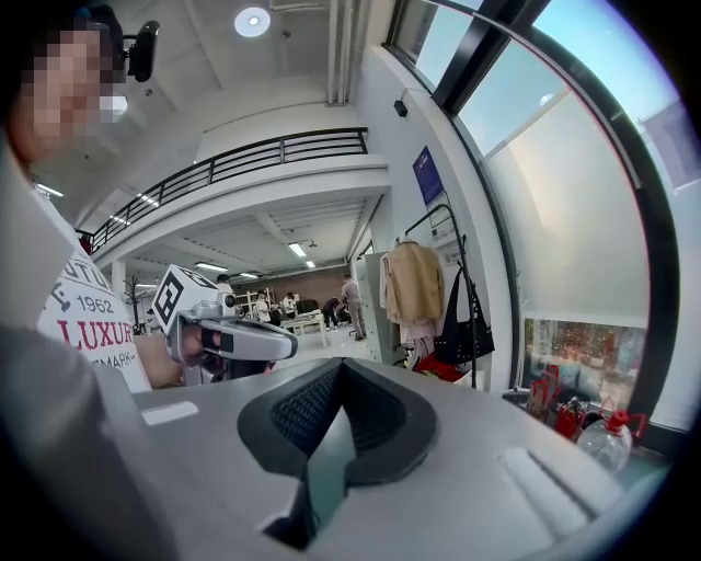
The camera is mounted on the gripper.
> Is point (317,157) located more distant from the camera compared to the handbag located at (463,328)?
yes
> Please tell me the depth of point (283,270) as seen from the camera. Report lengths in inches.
Depth: 242 in.
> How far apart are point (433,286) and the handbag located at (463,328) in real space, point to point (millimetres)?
My estimate is 581 mm.
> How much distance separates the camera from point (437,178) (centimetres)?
About 114 cm from the camera.
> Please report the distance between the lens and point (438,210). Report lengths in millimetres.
About 1244 mm from the camera.
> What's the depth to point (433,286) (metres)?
Point (433,286) sits about 1.42 m away.
